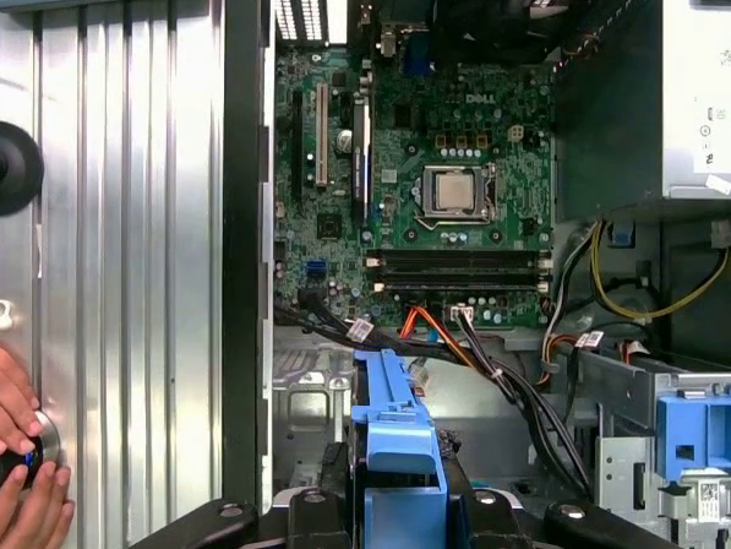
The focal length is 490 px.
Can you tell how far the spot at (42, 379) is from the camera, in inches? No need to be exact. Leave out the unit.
17
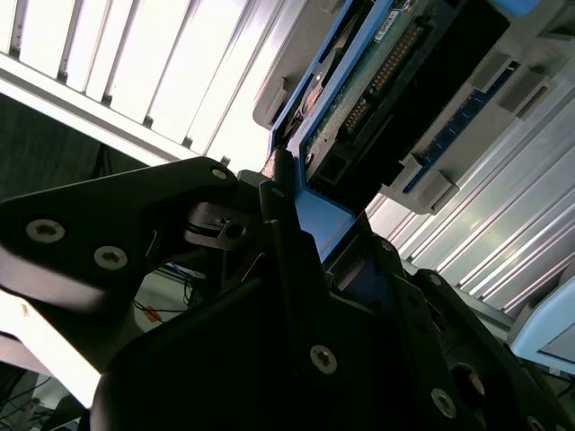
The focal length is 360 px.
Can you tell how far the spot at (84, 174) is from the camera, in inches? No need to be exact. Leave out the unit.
49
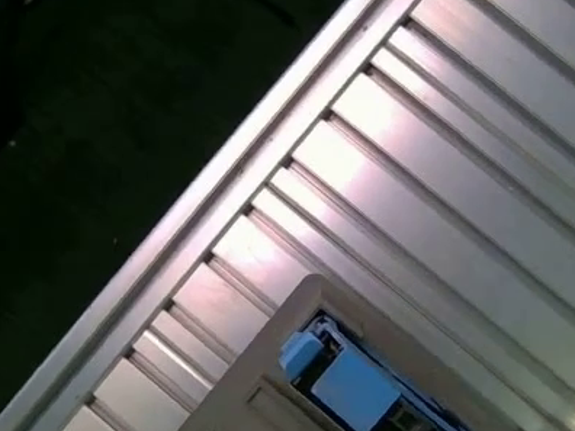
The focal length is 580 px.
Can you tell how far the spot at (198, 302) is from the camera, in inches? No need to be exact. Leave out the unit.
14
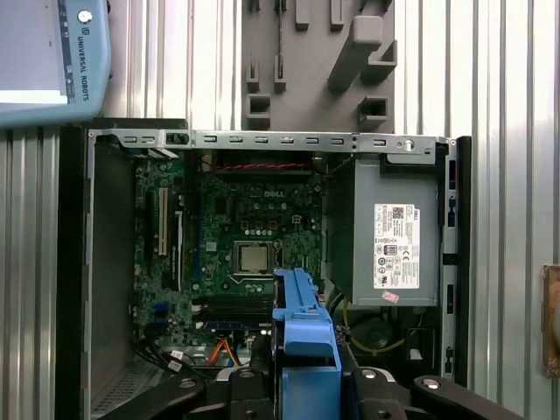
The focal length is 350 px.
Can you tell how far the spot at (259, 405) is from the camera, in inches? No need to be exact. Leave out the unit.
4
